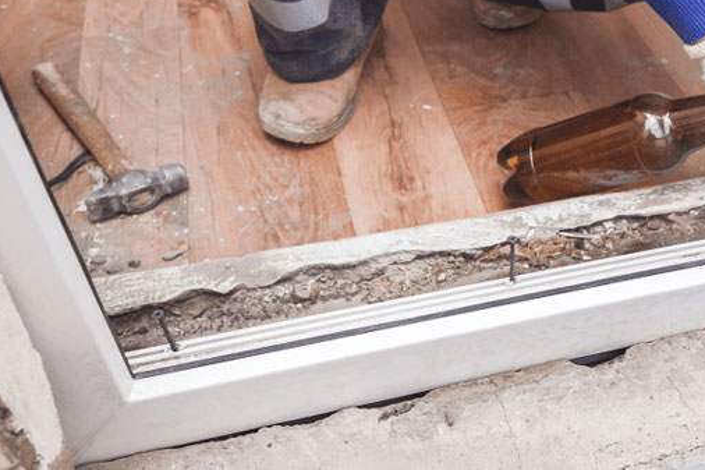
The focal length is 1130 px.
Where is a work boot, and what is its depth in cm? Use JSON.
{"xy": [311, 103], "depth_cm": 144.8}
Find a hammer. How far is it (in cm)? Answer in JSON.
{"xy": [107, 155], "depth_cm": 137.7}
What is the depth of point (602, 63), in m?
1.603
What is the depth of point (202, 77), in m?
1.543
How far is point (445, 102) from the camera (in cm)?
152.8
